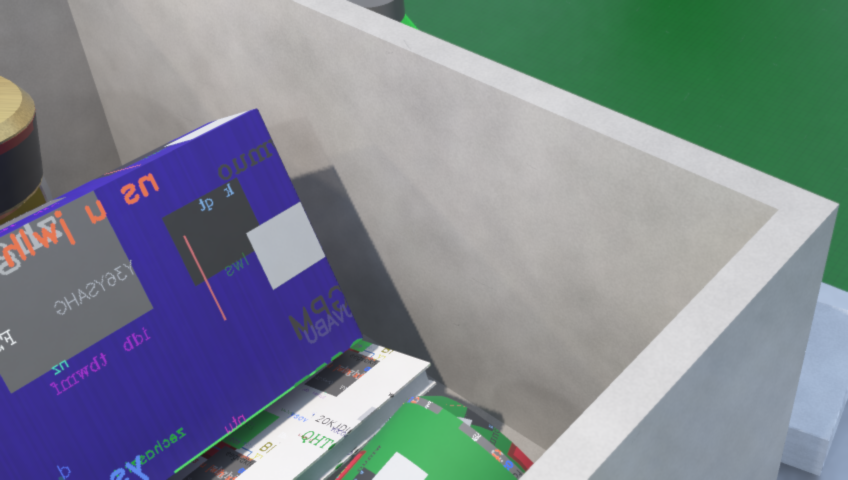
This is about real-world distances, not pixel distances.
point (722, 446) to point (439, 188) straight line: 14.0 cm
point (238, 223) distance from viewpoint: 38.5 cm
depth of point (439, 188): 39.2 cm
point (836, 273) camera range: 153.9 cm
